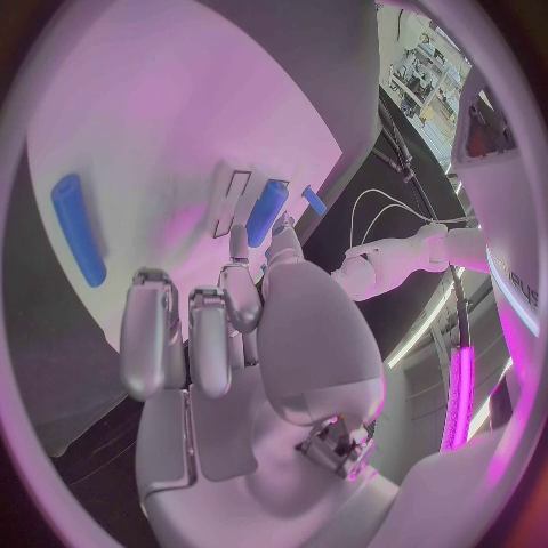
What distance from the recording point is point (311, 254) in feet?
2.595

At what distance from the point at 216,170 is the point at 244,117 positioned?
3.5cm

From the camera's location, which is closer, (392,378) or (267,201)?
(267,201)

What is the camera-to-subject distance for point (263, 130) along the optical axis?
9.7cm

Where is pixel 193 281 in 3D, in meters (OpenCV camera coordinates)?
(-0.089, 0.008, 0.169)

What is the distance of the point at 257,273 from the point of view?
38.9 centimetres

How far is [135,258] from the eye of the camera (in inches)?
3.25

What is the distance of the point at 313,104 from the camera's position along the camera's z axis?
0.110m

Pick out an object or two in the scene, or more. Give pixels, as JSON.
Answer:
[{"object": "blue block", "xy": [81, 228]}]

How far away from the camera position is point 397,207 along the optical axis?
516mm

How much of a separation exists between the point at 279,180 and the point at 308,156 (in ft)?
0.265

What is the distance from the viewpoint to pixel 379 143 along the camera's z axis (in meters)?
0.494

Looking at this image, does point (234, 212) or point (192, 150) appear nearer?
point (192, 150)

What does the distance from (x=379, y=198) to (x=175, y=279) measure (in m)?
0.768

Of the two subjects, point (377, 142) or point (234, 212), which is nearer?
point (234, 212)

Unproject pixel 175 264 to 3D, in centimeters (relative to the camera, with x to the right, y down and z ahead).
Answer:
(-8.4, -0.7, 12.3)

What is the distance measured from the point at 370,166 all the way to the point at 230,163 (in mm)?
723

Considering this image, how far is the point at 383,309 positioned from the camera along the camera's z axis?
868 mm
